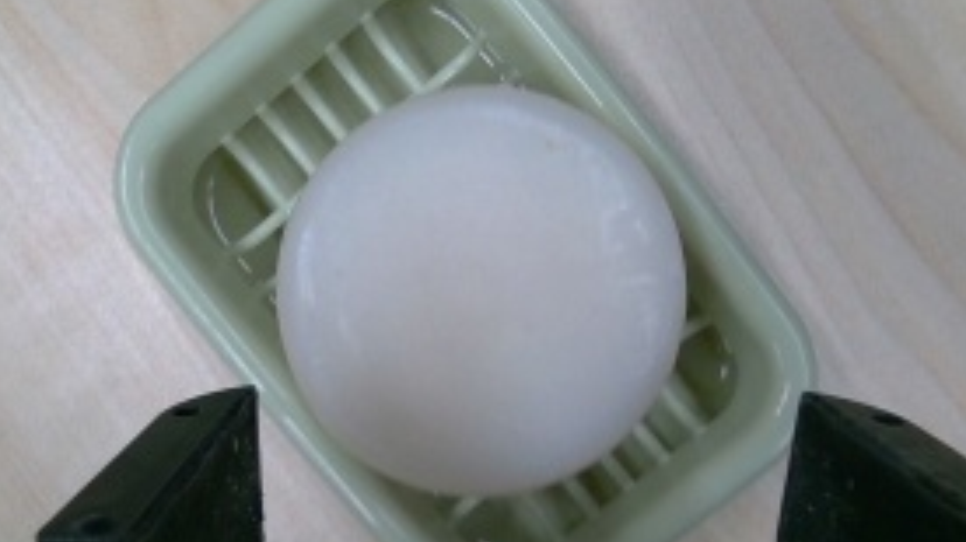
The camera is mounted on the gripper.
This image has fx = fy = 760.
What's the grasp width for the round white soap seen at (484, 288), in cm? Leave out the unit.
6.3

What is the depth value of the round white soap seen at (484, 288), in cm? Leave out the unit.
11.4

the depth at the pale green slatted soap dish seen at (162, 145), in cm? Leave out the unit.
13.5

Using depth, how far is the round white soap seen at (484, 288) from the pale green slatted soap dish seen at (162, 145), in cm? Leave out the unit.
6.6

